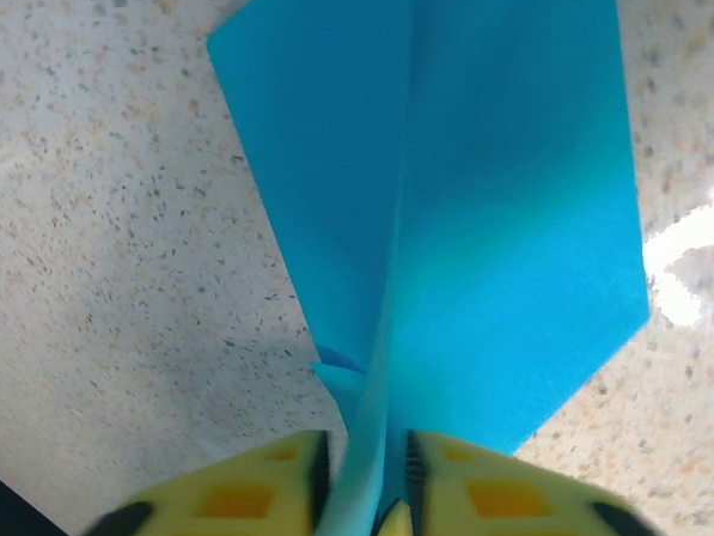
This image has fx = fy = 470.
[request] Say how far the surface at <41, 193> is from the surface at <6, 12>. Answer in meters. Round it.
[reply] Estimated: 0.07 m.
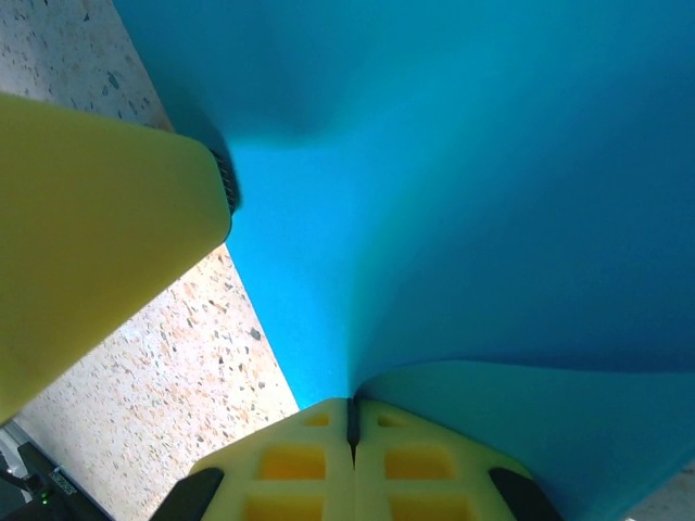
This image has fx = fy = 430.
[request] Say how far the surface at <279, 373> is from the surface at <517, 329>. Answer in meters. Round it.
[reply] Estimated: 0.06 m.
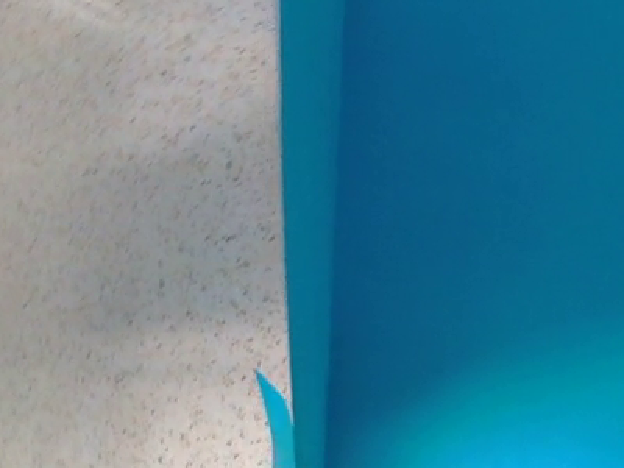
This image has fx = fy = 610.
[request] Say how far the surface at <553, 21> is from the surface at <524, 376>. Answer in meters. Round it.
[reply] Estimated: 0.12 m.
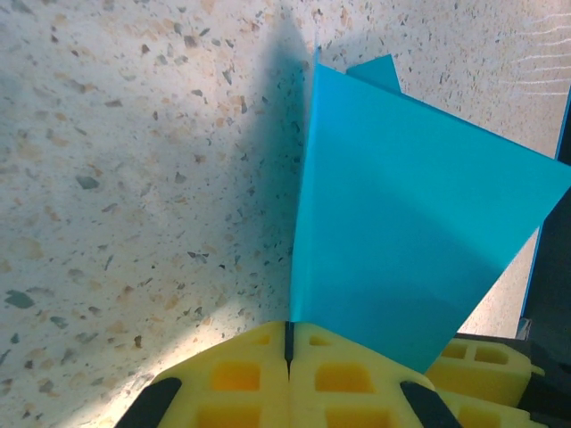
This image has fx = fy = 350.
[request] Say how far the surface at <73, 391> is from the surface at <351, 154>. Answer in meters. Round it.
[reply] Estimated: 0.09 m.
